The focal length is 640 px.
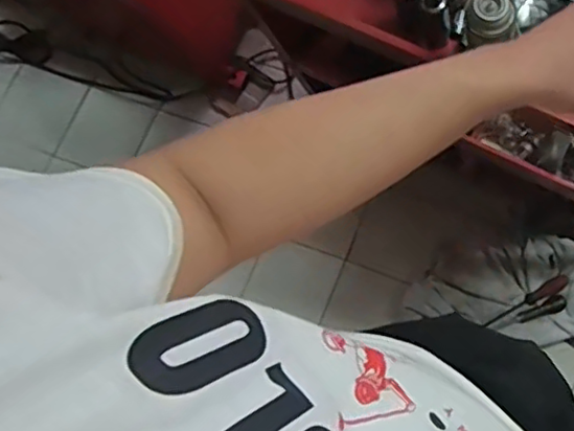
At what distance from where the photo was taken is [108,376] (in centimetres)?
25.3

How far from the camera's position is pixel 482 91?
0.44 metres

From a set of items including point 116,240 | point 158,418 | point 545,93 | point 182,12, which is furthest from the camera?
point 182,12

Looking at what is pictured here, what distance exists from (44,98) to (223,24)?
54.4 cm

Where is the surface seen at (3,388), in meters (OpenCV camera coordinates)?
(-0.080, 0.051, 0.231)

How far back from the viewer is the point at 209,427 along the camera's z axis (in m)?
0.26

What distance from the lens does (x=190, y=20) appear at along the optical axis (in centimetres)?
172.7

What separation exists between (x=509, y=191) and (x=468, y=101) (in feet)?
3.47

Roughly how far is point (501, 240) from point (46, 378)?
1.33m

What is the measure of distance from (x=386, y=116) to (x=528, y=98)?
0.341 feet

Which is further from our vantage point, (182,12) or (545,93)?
(182,12)

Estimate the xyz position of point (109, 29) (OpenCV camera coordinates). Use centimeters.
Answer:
(-42.9, -48.1, 179.5)

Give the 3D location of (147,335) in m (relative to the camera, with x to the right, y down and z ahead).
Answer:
(-0.048, 0.044, 0.273)

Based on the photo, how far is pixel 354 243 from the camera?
1.59 metres

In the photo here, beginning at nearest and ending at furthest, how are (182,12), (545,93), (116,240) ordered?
(116,240) < (545,93) < (182,12)

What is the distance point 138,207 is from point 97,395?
0.14 m

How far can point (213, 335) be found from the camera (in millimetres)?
295

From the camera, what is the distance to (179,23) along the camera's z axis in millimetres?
1739

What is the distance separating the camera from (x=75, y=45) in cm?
188.3

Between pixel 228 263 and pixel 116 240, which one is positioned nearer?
pixel 116 240

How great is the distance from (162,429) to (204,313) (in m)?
0.06

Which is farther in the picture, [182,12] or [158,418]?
[182,12]

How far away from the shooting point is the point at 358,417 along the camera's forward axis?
33.2 cm
